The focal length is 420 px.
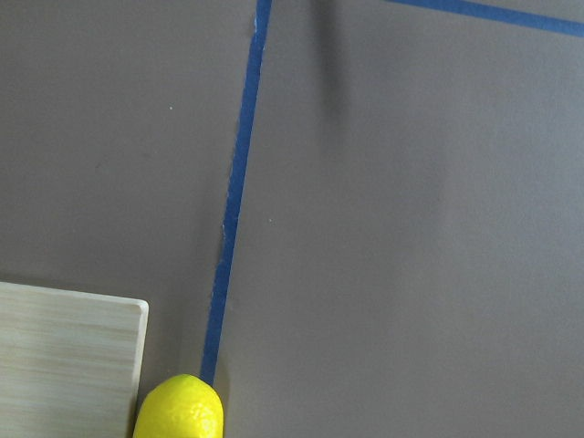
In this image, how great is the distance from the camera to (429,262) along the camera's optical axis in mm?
294

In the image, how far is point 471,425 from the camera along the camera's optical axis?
29.2cm

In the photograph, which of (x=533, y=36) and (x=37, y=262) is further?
(x=533, y=36)

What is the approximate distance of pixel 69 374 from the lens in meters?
0.265

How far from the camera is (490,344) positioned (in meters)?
0.295

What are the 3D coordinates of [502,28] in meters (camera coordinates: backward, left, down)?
(-0.303, -0.150, -0.136)

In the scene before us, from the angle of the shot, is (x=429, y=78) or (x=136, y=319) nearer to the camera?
(x=136, y=319)

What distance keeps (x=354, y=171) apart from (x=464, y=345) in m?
0.144

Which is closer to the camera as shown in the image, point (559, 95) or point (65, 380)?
point (65, 380)

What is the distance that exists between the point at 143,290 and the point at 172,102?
129mm

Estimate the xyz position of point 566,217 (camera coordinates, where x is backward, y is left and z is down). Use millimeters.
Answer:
(-301, -195, 0)

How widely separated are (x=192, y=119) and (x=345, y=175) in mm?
112

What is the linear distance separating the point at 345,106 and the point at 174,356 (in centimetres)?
20.6

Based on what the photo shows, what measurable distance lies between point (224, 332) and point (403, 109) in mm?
198

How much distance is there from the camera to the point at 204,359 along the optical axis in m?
0.283

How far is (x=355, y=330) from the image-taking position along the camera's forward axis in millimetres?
290

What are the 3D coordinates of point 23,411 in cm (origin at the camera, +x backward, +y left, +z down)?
(-26.2, 16.9, 12.2)

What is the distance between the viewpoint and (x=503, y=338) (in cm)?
29.6

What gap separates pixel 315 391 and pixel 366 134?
7.10 inches

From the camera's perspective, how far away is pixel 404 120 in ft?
0.972

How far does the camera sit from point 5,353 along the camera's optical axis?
26.3 cm
